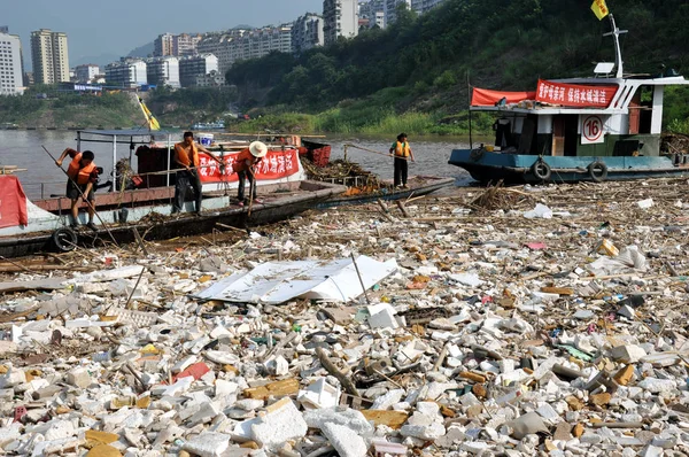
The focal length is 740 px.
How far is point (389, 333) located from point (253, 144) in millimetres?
7219

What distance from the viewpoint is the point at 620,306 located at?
7.50m

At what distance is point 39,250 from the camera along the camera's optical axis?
11.1 metres

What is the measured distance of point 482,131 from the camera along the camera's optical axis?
47188 mm

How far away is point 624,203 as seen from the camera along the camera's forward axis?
14.8 metres

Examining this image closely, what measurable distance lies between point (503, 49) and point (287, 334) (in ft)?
200

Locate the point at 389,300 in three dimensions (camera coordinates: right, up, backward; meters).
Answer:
(0.48, -0.76, -7.87)

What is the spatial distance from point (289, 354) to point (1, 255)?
637 centimetres

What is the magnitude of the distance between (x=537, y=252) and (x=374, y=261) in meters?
2.64

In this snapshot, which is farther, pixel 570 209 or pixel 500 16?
pixel 500 16

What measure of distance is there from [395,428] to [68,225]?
8063mm

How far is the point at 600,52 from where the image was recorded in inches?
2053

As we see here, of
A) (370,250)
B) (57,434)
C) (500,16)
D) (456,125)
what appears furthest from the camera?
(500,16)

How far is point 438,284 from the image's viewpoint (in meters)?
8.59

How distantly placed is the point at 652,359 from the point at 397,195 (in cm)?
1078

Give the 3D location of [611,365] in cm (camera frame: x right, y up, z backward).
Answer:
(215, -111, -599)

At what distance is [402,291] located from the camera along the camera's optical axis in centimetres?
829

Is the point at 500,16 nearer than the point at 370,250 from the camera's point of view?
No

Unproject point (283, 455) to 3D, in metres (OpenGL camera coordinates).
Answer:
(-0.38, -1.41, -4.62)

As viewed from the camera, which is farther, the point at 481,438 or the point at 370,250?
the point at 370,250

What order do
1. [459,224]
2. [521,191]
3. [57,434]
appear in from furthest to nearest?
[521,191] → [459,224] → [57,434]

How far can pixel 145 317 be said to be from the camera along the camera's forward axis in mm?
7387

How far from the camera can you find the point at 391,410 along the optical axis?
206 inches
